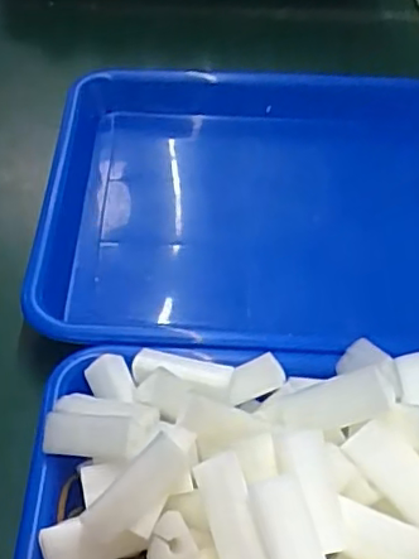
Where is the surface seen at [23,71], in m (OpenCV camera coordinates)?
(-0.155, -0.173, 0.591)

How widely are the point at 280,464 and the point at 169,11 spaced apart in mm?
498

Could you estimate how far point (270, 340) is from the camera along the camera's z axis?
357mm

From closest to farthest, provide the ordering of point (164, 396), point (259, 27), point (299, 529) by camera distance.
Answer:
point (299, 529)
point (164, 396)
point (259, 27)

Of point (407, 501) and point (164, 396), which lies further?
point (164, 396)

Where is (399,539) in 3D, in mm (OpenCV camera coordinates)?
(68, 94, 257)

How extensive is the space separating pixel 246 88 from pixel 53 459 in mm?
324

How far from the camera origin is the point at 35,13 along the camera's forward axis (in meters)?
0.667

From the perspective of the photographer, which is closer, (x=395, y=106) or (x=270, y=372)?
(x=270, y=372)

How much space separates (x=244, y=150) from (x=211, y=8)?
189 mm

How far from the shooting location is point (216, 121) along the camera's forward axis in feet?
1.749

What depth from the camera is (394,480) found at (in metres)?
0.280

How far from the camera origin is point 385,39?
658 millimetres

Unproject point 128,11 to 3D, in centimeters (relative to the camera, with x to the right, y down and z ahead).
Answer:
(-7.5, -24.0, 65.3)

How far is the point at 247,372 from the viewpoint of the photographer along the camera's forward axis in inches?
13.24

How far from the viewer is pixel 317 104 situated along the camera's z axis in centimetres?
53.0

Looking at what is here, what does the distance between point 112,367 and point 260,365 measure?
70 mm

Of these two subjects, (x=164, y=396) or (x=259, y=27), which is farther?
(x=259, y=27)

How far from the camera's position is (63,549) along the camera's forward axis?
265mm

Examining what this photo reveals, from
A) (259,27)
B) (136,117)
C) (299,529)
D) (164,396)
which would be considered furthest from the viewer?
(259,27)

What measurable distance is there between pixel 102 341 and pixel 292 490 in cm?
13.4

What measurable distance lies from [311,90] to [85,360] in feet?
0.933

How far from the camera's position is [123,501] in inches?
10.29
